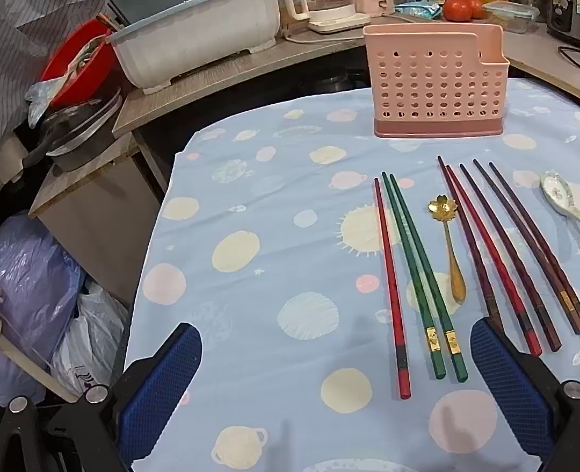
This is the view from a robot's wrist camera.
**Question:** In three-dimensional space, how far apart are the point at (332, 171) and the point at (307, 367)? Give it in millimeters.
**Answer:** ~238 mm

**Question:** Could you estimate how much farther the point at (332, 171) is from the camera than the point at (307, 367)? Give it in millimeters.
**Answer:** ~157 mm

**Question:** At what distance from the camera does the point at (357, 137) appear? Give it in millimeters.
**Answer:** ~432 mm

**Question:** How far does the point at (359, 466) lie from the point of view of this shot? Give it in millimeters.
**Answer:** ~172 mm

**Question:** Where along the depth axis is the point at (343, 390), counting from the camera? Give it in millimeters.
**Answer:** ~212 mm

**Question:** How far away does the point at (58, 199) sit from the point where this was shot? Give it in millimeters.
**Answer:** ~670 mm

